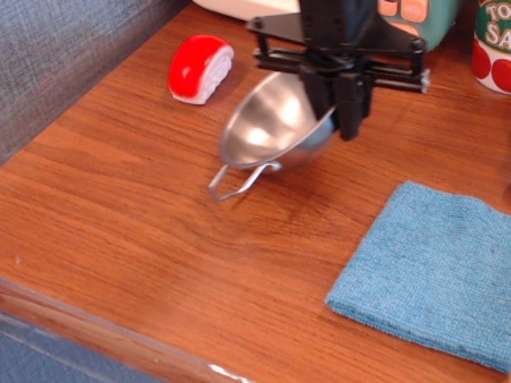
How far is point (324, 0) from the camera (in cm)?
40.9
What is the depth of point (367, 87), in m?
0.446
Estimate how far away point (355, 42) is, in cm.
42.6
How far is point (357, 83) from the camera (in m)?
0.436
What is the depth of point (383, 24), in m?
0.436
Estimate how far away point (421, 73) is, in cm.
43.2
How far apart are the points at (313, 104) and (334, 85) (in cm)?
1.9
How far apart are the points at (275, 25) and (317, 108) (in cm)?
5.2
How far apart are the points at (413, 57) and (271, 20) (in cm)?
8.6
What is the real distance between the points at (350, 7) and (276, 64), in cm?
6.8
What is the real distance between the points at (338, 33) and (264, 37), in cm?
5.4
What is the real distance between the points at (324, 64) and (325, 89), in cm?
1.5
